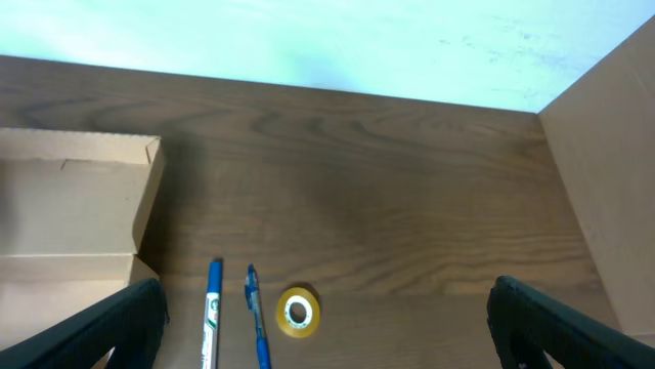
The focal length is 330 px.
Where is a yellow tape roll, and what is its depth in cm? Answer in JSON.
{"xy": [297, 295], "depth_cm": 41.7}
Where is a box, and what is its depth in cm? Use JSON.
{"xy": [80, 177], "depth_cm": 38.0}
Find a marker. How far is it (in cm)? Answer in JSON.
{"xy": [212, 300], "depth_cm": 39.7}
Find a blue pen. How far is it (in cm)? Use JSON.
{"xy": [251, 288], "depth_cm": 42.1}
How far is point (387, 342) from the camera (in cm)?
42.2
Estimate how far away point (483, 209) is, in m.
0.541
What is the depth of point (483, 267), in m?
0.494
